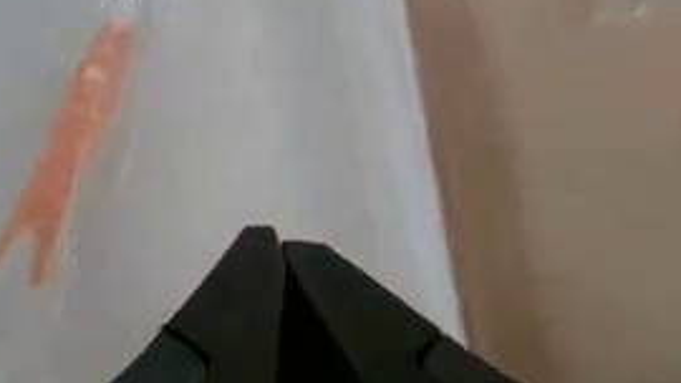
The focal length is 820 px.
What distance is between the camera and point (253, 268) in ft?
0.30

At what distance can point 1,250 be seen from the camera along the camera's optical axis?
193 mm

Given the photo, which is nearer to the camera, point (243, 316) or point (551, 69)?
point (243, 316)

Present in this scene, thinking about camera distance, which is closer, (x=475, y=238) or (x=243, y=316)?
(x=243, y=316)

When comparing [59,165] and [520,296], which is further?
[520,296]

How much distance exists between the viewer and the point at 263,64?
196mm

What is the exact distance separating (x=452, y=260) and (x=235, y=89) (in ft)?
0.22

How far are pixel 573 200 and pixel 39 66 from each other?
13.3 cm

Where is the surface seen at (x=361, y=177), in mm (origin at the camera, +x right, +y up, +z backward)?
(4, 4, -202)

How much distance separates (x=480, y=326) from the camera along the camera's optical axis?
21.3 centimetres

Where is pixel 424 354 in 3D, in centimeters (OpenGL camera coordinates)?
(0.7, -1.4, -7.4)

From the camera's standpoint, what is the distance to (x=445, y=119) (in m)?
0.20

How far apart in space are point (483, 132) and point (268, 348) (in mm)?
142

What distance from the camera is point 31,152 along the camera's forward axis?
19.0cm

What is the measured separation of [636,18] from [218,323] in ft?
0.53

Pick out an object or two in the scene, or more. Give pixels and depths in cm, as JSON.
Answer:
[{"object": "orange toothbrush", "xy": [89, 94], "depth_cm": 19.0}]

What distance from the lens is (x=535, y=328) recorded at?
215 millimetres

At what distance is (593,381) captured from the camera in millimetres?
218
